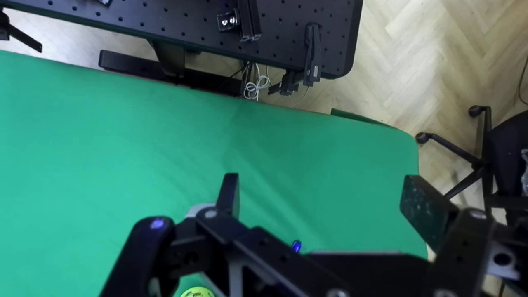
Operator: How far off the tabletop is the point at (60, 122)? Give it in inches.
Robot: 0 in
